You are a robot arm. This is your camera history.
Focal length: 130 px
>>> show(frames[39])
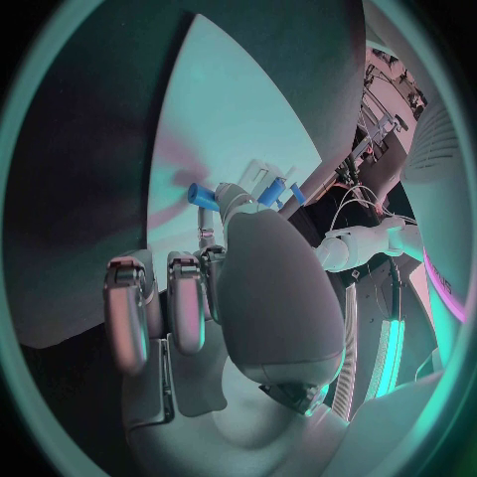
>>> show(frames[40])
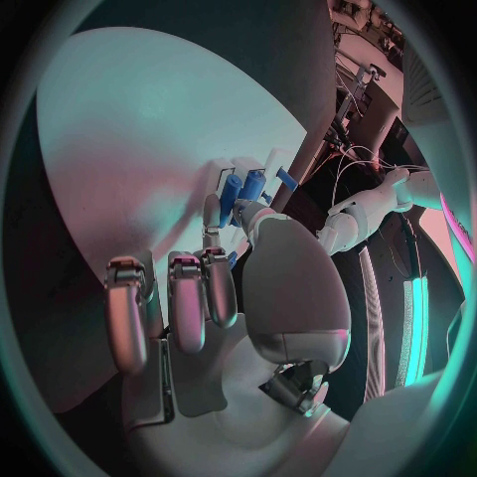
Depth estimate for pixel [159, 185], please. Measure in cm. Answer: Close to 8.1 cm.
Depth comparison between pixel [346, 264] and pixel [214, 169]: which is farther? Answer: Pixel [346, 264], by depth.
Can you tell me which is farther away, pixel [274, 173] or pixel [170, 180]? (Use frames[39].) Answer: Probably pixel [274, 173].
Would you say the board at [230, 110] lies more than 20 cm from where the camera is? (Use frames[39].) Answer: No.
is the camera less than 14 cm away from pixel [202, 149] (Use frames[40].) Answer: Yes.
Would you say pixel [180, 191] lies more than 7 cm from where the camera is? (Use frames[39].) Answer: Yes.
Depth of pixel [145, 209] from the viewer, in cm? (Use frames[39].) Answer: Pixel [145, 209] sits about 10.7 cm away.
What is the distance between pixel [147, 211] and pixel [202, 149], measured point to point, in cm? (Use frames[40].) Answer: My estimate is 5.4 cm.
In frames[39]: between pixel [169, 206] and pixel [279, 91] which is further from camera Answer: Pixel [169, 206] sits farther back.
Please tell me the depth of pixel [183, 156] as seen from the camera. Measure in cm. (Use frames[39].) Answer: Approximately 8.9 cm.
